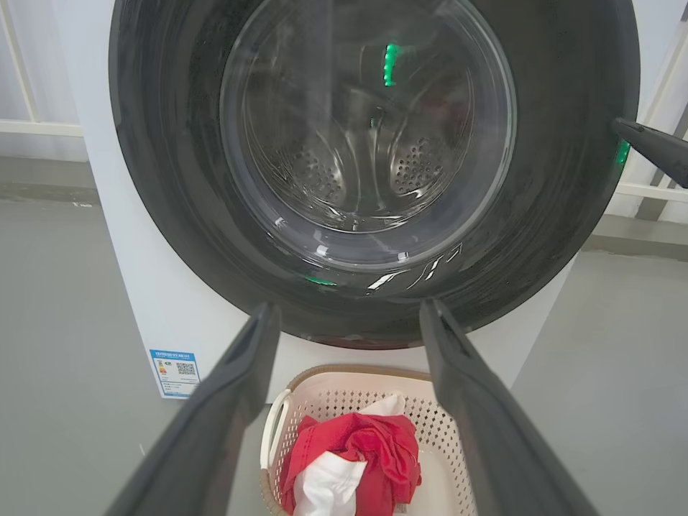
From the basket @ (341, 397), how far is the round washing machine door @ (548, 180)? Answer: ~0.414 metres
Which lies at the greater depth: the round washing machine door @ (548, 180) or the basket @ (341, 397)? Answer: the basket
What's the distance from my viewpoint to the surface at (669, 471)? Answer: ~0.533 metres
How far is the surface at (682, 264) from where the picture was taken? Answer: ~1.208 metres
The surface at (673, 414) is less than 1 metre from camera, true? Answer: yes
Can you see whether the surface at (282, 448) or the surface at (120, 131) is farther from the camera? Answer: the surface at (282, 448)
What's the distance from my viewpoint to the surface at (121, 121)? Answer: ~0.333 metres
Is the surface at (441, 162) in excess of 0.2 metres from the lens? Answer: yes
